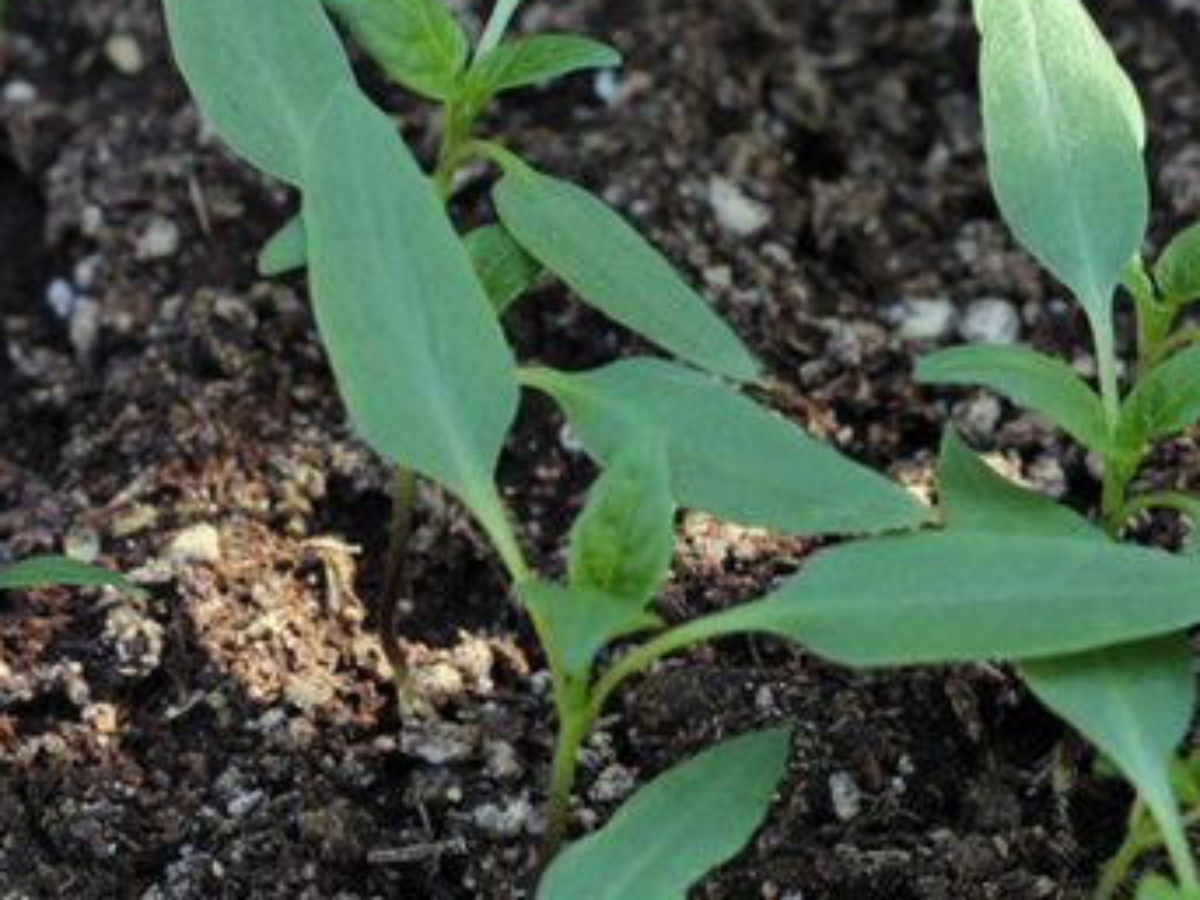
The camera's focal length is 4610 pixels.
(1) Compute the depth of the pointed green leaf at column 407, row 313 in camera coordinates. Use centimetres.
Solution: ~33.0 centimeters
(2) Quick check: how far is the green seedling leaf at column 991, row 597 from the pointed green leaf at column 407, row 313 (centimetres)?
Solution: ~4.7 centimeters
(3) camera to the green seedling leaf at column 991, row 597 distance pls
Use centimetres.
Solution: ~31.7 centimeters
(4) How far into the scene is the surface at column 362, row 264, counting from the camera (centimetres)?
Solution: ~32.8 centimeters
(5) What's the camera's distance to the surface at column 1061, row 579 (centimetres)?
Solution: ~31.7 centimeters
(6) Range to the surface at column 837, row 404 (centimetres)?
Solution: ~38.2 centimeters
